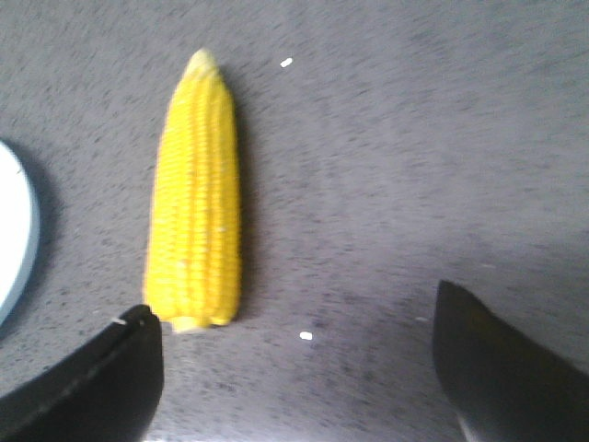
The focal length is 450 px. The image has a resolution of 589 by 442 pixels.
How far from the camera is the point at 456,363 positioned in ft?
0.344

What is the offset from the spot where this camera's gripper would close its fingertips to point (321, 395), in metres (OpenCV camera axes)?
(0.013, 0.067, 0.126)

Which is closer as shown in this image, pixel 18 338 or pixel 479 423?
pixel 479 423

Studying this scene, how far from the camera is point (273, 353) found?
0.255 meters

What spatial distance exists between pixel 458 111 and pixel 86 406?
27.4cm

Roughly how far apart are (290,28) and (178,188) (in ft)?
0.550

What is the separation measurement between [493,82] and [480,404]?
25.3 cm

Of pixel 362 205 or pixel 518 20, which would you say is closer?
pixel 362 205

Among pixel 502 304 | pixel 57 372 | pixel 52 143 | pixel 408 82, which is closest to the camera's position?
pixel 57 372

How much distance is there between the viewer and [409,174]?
281 millimetres

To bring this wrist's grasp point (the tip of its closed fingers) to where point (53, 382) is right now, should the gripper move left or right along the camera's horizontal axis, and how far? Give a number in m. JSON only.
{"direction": "left", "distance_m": 0.044}

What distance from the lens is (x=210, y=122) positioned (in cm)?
27.4

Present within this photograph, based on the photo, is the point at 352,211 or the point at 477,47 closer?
the point at 352,211

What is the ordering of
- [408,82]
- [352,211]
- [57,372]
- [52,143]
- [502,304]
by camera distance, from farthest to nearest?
1. [52,143]
2. [408,82]
3. [352,211]
4. [502,304]
5. [57,372]

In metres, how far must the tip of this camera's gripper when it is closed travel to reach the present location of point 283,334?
0.147

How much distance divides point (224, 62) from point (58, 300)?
0.661ft

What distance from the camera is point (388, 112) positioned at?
30.0 centimetres

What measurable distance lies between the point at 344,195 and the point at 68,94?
0.234 m

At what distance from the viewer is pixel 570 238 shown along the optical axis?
0.822 feet

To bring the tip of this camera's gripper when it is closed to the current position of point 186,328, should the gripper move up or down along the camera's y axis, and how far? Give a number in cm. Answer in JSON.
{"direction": "down", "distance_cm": 2.9}

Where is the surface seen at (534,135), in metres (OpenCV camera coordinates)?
(0.147, -0.045, 0.277)

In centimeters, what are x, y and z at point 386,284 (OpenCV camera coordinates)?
(5.4, 4.2, 25.8)

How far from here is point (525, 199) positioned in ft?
0.863

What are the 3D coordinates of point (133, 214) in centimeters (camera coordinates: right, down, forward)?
(-10.6, 0.3, 30.5)

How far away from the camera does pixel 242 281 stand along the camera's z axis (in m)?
0.274

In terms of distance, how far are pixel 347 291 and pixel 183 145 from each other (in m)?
0.127

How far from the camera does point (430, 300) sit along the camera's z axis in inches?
9.88
